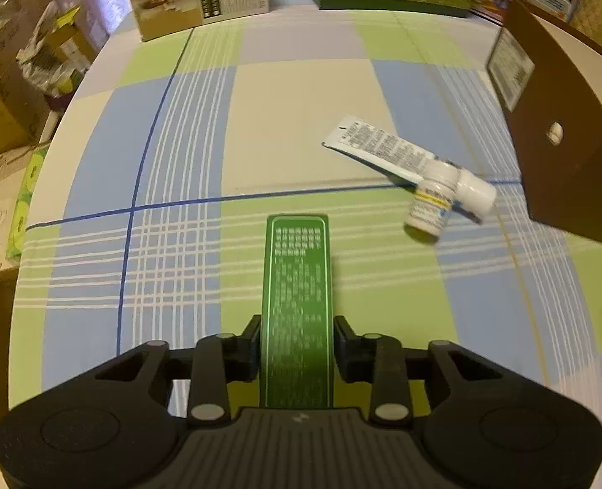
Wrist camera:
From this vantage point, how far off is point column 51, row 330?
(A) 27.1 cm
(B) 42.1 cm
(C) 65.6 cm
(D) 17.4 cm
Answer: (D)
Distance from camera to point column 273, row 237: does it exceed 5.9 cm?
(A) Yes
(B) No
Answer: (A)
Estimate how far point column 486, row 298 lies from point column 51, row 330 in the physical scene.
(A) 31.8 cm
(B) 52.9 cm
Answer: (A)
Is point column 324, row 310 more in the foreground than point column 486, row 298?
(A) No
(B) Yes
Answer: (B)
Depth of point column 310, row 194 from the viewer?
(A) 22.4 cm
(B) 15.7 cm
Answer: (A)
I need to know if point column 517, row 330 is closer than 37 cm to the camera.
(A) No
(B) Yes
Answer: (B)
